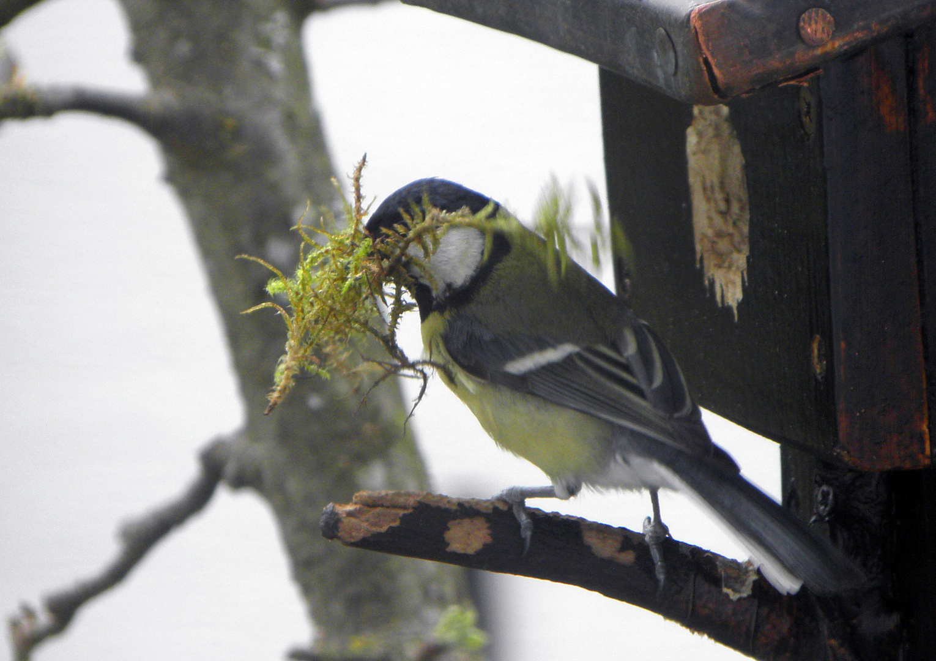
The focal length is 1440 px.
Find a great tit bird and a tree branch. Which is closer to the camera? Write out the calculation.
Great tit bird: at (583, 385), depth ~ 31.6 cm
Tree branch: at (125, 557), depth ~ 43.2 cm
Compare the depths: 31.6 < 43.2
Closer: great tit bird
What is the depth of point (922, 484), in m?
0.30
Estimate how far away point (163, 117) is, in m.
0.42
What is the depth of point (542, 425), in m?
0.32
